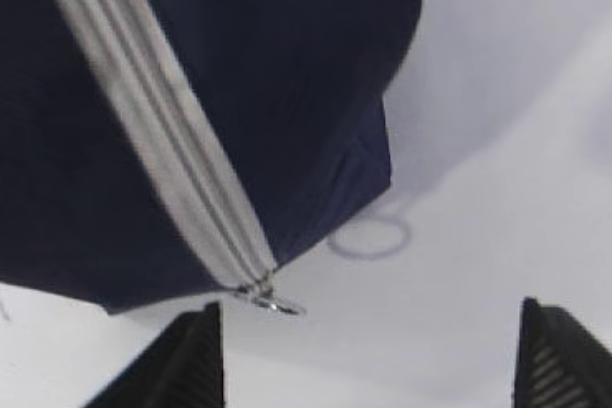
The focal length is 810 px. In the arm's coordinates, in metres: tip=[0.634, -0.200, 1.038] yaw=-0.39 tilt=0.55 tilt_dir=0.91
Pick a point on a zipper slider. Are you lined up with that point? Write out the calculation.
Zipper slider: at (267, 299)
Going straight down, the gripper lands at: (274, 300)
Error right in the image ~ -0.002 m
Error up in the image ~ 0.000 m
Image right, in the arm's axes = (cos(yaw), sin(yaw)) = (cos(-0.39), sin(-0.39)) = (0.925, -0.380)
Image up, in the arm's axes = (-sin(yaw), cos(yaw)) = (0.380, 0.925)
Move = error right * image right + error up * image up = -0.002 * (0.925, -0.380) + 0.000 * (0.380, 0.925) = (-0.002, 0.001) m
New position = tip + move = (0.634, -0.200) + (-0.002, 0.001) = (0.632, -0.199) m
Distance to move = sqrt((-0.002)**2 + 0.001**2) = 0.002 m
Lined up (within 0.02 m)? 0.002 < 0.02, so yes
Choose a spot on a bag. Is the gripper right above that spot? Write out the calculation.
Bag: at (128, 35)
Going straight down, the gripper lands at: (274, 300)
Error right in the image ~ -0.037 m
Error up in the image ~ 0.054 m
Image right, in the arm's axes = (cos(yaw), sin(yaw)) = (cos(-0.39), sin(-0.39)) = (0.925, -0.380)
Image up, in the arm's axes = (-sin(yaw), cos(yaw)) = (0.380, 0.925)
Move = error right * image right + error up * image up = -0.037 * (0.925, -0.380) + 0.054 * (0.380, 0.925) = (-0.014, 0.064) m
New position = tip + move = (0.634, -0.200) + (-0.014, 0.064) = (0.620, -0.136) m
Distance to move = sqrt((-0.014)**2 + 0.064**2) = 0.066 m
Lined up (within 0.02 m)? 0.066 >= 0.02, so no
